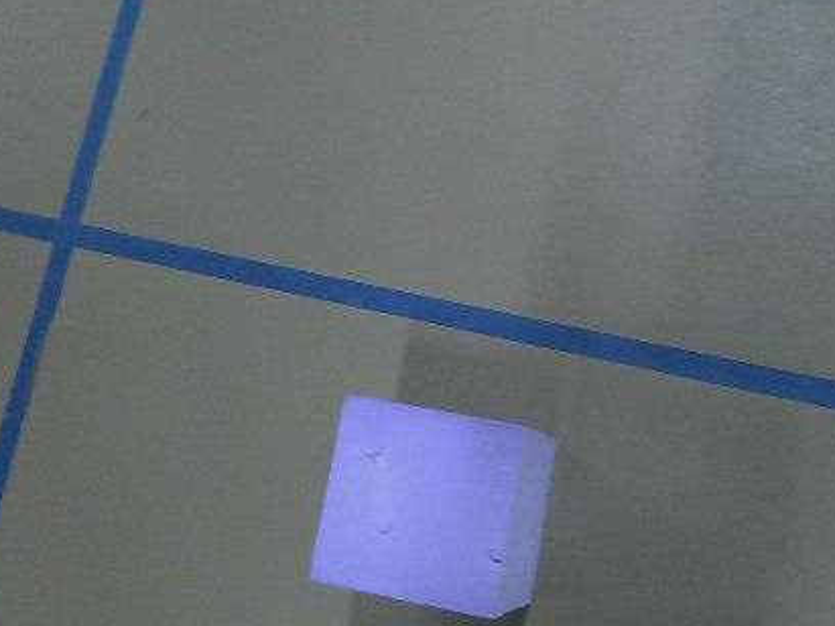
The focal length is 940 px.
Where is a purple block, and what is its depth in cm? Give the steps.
Pixel: (435, 498)
Edges: (417, 601), (454, 414)
Span in pixels = sqrt((454 - 417)^2 + (601 - 414)^2) = 191 px
True span: about 6.0 cm
Distance from the camera = focal length * true span / span in pixels = 940 * 6.0 / 191 = 29.5 cm
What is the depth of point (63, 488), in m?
0.39
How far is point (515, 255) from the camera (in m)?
0.37
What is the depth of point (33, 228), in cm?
40.3
